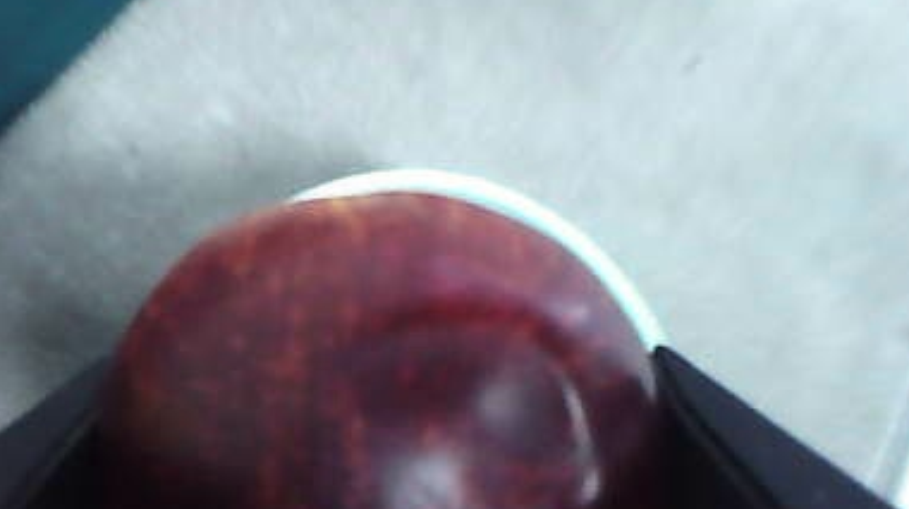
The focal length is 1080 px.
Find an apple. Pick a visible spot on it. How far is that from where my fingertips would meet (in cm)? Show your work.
Where the fingertips would meet: pixel (397, 384), depth ≈ 12.3 cm
Apple: pixel (379, 433), depth ≈ 9.6 cm
Forward = object depth - fingertip depth = 9.6 - 12.3 = -2.7 cm
Right of the fingertips ≈ -0.2 cm
Down from the fingertips ≈ -0.2 cm
Distance = √(forward² + right² + down²) = √((-2.7)² + (-0.2)² + (-0.2)²) = 2.7 cm
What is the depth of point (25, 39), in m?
0.29
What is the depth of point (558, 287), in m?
0.11
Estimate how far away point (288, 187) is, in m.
0.30
